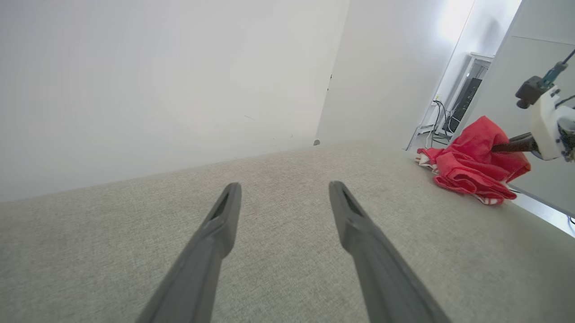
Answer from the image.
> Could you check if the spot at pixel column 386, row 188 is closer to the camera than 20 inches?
yes
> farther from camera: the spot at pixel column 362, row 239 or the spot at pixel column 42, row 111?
spot at pixel column 42, row 111
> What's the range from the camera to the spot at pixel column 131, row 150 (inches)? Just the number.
15.4
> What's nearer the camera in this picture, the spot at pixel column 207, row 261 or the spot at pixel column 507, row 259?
spot at pixel column 207, row 261
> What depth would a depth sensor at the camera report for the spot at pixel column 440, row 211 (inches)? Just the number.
11.6
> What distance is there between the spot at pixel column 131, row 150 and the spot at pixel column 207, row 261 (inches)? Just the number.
16.2
